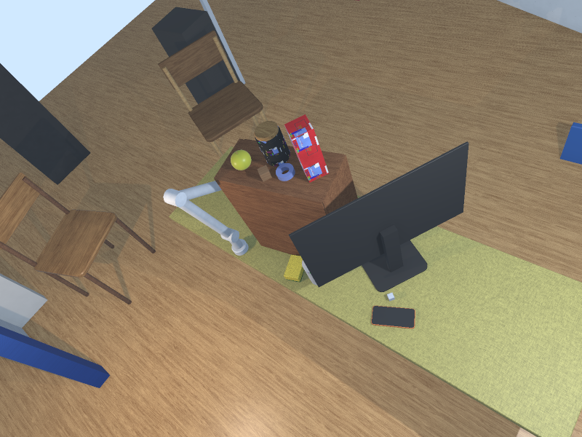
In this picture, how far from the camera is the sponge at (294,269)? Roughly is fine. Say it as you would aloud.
One hundred sixty-nine centimetres.
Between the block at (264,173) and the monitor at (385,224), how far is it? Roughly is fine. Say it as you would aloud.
Forty-four centimetres.
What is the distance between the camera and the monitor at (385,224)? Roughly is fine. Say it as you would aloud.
One hundred thirty-seven centimetres.
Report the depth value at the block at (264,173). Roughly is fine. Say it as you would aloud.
One hundred thirty-six centimetres.
